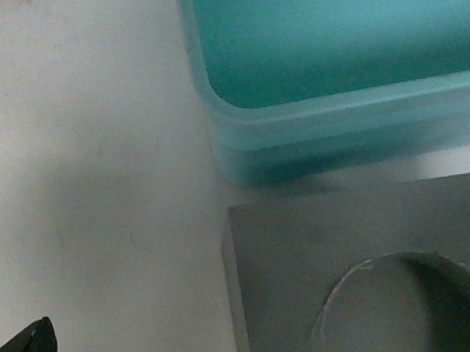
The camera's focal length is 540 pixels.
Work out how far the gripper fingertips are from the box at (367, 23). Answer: 196 millimeters
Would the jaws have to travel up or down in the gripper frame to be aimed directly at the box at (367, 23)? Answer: up
